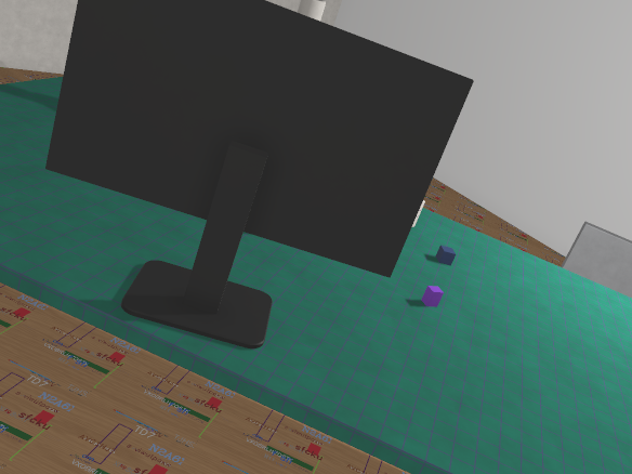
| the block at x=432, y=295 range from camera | 4.4 feet |
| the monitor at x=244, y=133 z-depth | 3.2 feet |
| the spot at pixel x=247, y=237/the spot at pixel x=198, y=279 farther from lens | the spot at pixel x=247, y=237 |
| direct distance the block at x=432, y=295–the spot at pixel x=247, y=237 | 1.3 feet |
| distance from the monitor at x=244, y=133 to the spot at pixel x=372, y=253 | 0.9 feet |
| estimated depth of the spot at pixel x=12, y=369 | 6.6 feet |
